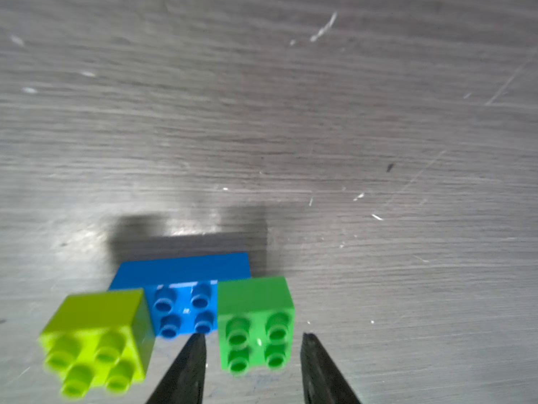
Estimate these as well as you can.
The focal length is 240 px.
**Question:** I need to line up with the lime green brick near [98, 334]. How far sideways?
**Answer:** left 6.1 cm

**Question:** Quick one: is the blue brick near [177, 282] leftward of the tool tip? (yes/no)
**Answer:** yes

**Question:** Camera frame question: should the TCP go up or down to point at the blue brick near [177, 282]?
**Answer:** up

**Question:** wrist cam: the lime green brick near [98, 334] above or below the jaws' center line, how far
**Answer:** up 0.7 cm

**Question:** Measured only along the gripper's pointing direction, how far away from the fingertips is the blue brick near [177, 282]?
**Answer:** approx. 2.1 cm

